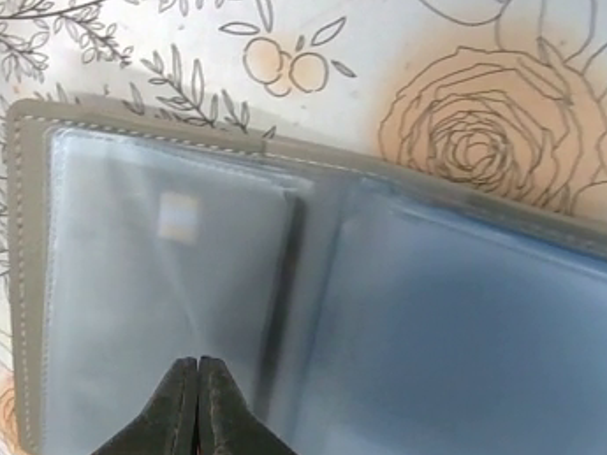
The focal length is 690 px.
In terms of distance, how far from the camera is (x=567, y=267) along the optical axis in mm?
130

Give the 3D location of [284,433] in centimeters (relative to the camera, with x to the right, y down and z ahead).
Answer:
(-0.5, 5.1, 16.7)

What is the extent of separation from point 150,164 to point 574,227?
8.4 centimetres

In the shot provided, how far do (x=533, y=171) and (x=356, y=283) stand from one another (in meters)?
0.040

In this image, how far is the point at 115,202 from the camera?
0.496ft

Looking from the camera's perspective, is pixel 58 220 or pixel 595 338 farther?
pixel 58 220

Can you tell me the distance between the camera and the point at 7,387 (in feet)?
0.727

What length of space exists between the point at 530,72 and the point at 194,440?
8.7 cm

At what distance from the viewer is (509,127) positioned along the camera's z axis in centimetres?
13.6

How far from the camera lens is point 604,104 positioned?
0.129 metres

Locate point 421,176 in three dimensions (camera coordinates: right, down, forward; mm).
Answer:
(23, -10, 144)

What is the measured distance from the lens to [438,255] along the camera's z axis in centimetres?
13.9

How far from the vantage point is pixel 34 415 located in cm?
18.4

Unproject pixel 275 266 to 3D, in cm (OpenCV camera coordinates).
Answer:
(-0.6, 0.8, 15.0)

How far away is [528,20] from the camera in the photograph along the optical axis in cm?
12.9

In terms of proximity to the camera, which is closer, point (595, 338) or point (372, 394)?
point (595, 338)

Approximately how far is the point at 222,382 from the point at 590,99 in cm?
8.2

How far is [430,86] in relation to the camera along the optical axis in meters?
0.139

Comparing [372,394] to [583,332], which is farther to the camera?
[372,394]

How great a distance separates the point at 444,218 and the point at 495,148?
0.053 feet

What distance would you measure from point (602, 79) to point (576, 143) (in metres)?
0.011
